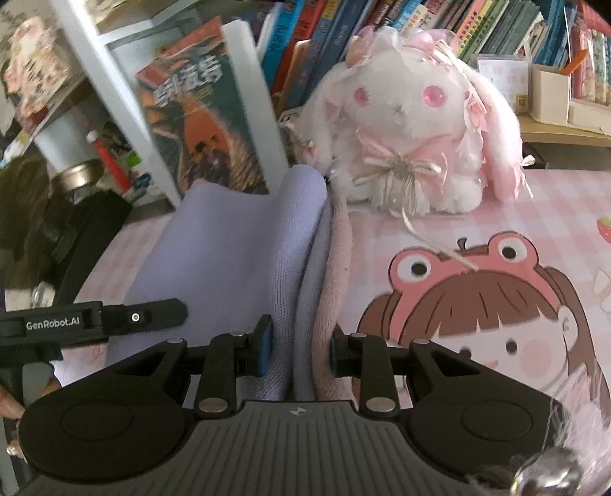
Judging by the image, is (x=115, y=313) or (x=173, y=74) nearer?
(x=115, y=313)

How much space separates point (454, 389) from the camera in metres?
0.057

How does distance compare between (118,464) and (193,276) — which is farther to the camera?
(193,276)

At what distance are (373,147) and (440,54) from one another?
0.341 ft

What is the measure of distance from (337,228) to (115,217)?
0.516m

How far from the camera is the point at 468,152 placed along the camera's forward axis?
19.3 cm

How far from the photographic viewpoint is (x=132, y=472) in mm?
33

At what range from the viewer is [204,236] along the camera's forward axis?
0.187m

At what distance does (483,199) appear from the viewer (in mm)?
237

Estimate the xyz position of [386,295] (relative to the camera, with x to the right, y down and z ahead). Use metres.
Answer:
(0.071, 0.032, 0.214)

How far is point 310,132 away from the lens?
0.894ft

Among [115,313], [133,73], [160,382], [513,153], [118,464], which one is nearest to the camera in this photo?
[118,464]

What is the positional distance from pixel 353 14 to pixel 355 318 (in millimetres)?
334

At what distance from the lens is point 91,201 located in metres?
0.485

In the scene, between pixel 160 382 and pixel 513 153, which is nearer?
pixel 160 382

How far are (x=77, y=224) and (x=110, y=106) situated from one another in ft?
0.916

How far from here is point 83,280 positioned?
0.407m

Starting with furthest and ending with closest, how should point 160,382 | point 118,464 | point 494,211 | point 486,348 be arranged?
point 494,211, point 486,348, point 160,382, point 118,464

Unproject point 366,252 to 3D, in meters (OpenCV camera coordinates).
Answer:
(0.064, -0.001, 0.249)

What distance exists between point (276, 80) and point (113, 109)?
0.756ft

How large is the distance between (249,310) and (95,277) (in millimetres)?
409

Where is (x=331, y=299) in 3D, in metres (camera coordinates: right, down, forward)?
(0.016, 0.020, 0.122)

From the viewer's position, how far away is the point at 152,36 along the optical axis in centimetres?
34.4
